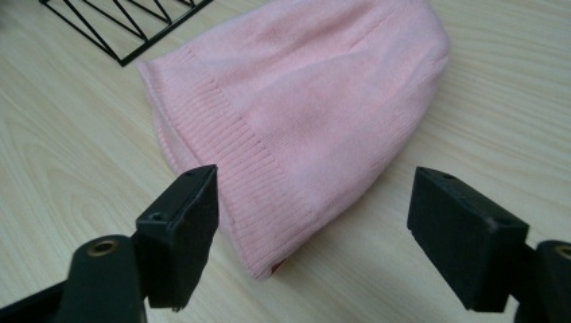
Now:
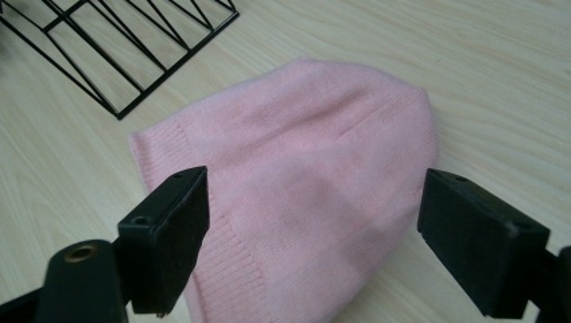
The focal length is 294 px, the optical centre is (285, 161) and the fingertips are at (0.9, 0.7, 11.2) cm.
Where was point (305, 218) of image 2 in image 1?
[325, 112]
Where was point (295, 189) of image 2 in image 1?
[314, 85]
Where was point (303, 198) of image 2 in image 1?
[323, 92]
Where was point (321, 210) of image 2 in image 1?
[340, 103]
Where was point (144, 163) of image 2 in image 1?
[155, 82]
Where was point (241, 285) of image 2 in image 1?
[264, 180]
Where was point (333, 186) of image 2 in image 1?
[350, 82]
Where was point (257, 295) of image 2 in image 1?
[282, 186]
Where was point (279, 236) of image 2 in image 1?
[300, 132]
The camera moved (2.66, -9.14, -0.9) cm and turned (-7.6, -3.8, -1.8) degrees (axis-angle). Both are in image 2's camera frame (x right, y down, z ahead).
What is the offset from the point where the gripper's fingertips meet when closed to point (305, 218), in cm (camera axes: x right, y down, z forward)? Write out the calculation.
Same point in image 1: (325, 112)
Lens distortion: small
Without the rotation = (325, 112) rotated by (7.6, 3.8, 1.8) degrees = (349, 72)
Parallax in y = 72 − 218 = -146 px
Pixels from centre = 72 − 161 = -89 px
Depth = (focal length × move down − pixels from centre × move ahead) ÷ parallax = (294 × (-9.14) − (-89) × (-0.9)) ÷ (-146) = (-2687.16 − 80.1) ÷ (-146) = -2767.26 ÷ (-146) = 19.0 cm
Right of the camera = (x − centre x) × depth ÷ focal length = (305 − 285) × 19.0 ÷ 294 = 1.3 cm
Down from the camera = (y − centre y) × depth ÷ focal length = (218 − 161) × 19.0 ÷ 294 = 3.7 cm
Offset = (right, down, depth) − fingertips = (1.3, 3.7, 19.0) − (0.9, 0.7, 11.2) = (0.4, 3.0, 7.8) cm
Would the fingertips close on that exact spot? no
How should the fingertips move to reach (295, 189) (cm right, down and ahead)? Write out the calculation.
Same point in image 1: (314, 85)
Lens distortion: small
Without the rotation = (314, 85) rotated by (7.6, 3.8, 1.8) degrees = (339, 42)
Parallax in y = 42 − 189 = -147 px
Pixels from centre = 42 − 161 = -119 px
Depth = (focal length × move down − pixels from centre × move ahead) ÷ parallax = (294 × (-9.14) − (-119) × (-0.9)) ÷ (-147) = (-2687.16 − 107.1) ÷ (-147) = -2794.26 ÷ (-147) = 19.0 cm
Right of the camera = (x − centre x) × depth ÷ focal length = (295 − 285) × 19.0 ÷ 294 = 0.6 cm
Down from the camera = (y − centre y) × depth ÷ focal length = (189 − 161) × 19.0 ÷ 294 = 1.8 cm
Offset = (right, down, depth) − fingertips = (0.6, 1.8, 19.0) − (0.9, 0.7, 11.2) = (-0.3, 1.1, 7.8) cm
Would the fingertips close on that exact spot? no
